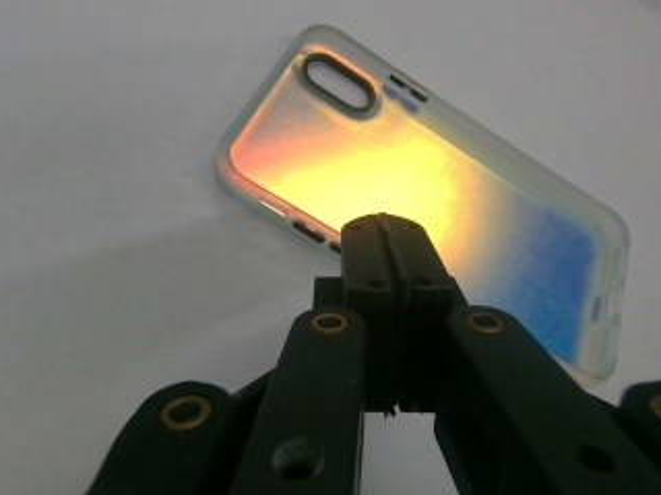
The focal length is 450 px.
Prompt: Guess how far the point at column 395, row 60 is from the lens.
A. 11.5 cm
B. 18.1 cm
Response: B. 18.1 cm

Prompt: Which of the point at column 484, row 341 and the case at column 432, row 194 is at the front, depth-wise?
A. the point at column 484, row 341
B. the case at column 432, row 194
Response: A. the point at column 484, row 341

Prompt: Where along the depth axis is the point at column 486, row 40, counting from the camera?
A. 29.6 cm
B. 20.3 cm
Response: B. 20.3 cm

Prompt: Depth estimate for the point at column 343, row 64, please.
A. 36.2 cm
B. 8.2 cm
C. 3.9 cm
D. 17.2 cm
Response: D. 17.2 cm

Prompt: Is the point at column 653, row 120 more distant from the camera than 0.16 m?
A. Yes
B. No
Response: A. Yes

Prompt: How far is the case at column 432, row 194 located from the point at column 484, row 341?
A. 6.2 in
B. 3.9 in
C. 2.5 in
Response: B. 3.9 in

